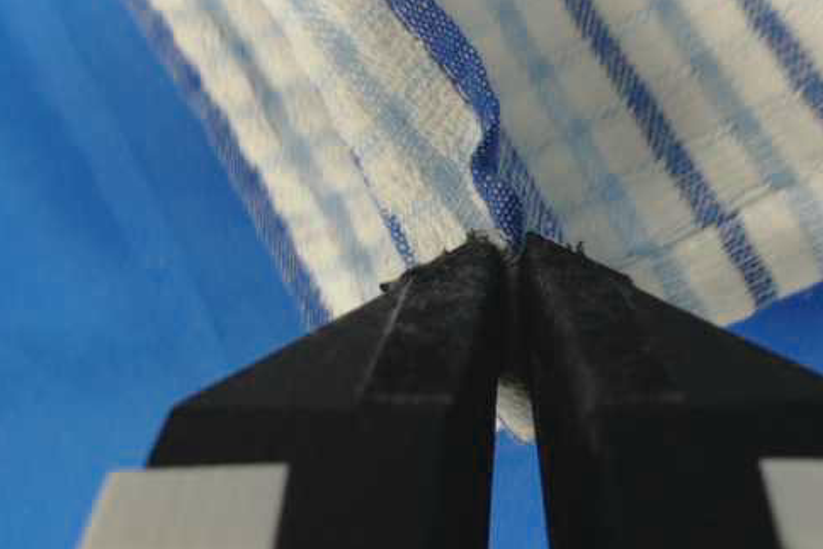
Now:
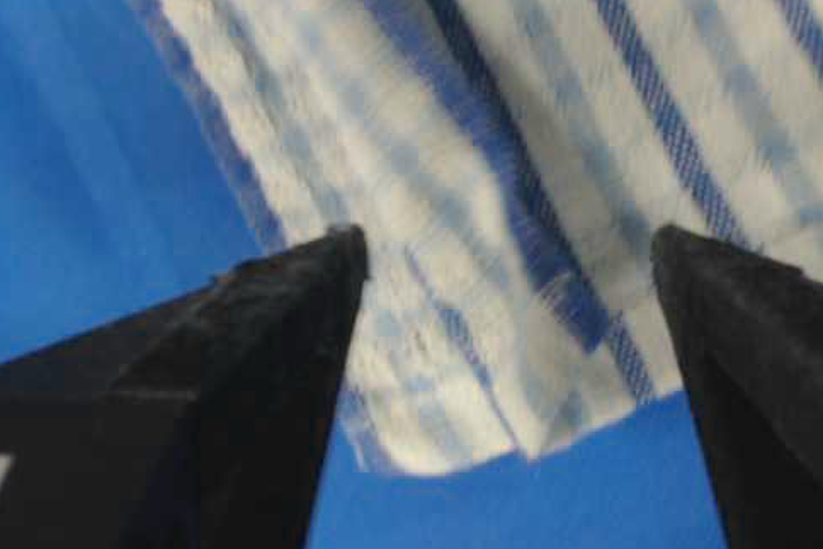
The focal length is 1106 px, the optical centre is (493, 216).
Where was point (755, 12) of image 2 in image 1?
out of view
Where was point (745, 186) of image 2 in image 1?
[716, 156]
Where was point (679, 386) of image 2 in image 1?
hidden
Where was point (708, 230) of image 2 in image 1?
[682, 204]
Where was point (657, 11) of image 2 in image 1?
[623, 1]
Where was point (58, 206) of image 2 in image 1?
[81, 219]
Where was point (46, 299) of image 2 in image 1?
[74, 307]
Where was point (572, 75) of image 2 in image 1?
[547, 67]
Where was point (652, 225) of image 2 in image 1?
[629, 203]
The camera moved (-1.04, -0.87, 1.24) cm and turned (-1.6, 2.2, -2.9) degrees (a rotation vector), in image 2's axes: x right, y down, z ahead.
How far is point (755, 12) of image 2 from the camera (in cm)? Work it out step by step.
Same point in image 1: out of view, so can't triangulate
Depth: about 19.1 cm
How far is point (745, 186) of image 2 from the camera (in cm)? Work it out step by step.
Same point in image 1: (716, 156)
Lens distortion: small
Without the rotation = (716, 156) rotated by (1.6, -2.2, 2.9) degrees = (676, 136)
Disparity in x = 676 - 745 = -69 px
Pixels from centre = 676 - 493 = 183 px
Depth = (focal length * move right - pixels from centre * move ahead) / disparity = (1106 * (-1.04) - 183 * 1.24) / (-69) = (-1150.24 - 226.92) / (-69) = -1377.16 / (-69) = 20.0 cm
